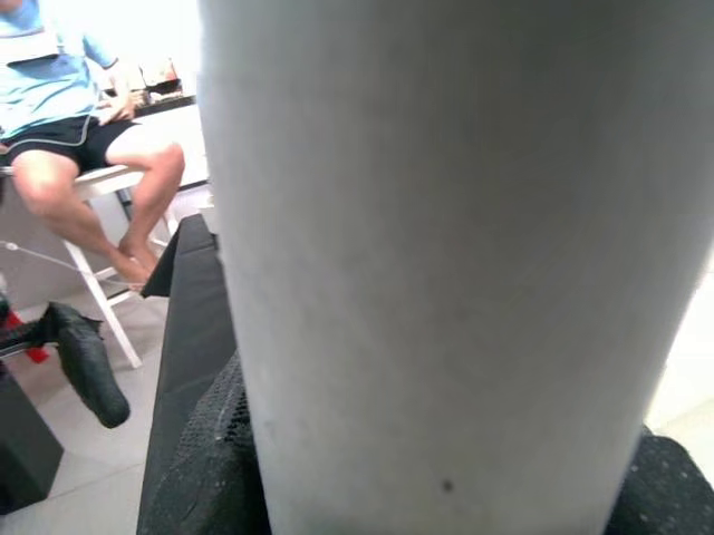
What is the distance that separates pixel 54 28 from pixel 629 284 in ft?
4.96

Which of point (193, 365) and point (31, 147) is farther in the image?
point (31, 147)

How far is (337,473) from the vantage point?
0.198 ft

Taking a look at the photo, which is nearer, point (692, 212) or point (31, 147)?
point (692, 212)

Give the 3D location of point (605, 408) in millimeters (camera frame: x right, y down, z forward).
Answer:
(30, 18, 55)

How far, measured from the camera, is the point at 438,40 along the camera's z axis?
40 mm

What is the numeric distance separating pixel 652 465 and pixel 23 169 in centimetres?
140.3

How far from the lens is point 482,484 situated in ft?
0.19

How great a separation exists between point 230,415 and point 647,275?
58 millimetres

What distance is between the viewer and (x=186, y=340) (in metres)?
0.40

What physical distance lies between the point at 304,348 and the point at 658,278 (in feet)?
0.13

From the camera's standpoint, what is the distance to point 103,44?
1.27 meters

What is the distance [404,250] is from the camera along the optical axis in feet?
0.15

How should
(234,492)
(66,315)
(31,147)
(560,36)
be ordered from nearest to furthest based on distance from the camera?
(560,36) < (234,492) < (66,315) < (31,147)

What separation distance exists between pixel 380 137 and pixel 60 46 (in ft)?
4.90

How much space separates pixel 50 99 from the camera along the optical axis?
1213 millimetres

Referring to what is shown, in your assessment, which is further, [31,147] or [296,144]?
[31,147]

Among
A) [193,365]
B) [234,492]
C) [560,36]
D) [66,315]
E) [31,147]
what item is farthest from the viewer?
[31,147]

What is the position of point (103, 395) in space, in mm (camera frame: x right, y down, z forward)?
(-114, 60, 202)

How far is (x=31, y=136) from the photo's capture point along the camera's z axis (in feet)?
3.90

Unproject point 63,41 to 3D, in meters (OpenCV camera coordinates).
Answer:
(-0.776, -0.579, 1.188)

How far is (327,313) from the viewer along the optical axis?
5.2 centimetres

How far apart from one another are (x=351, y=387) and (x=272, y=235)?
20 millimetres
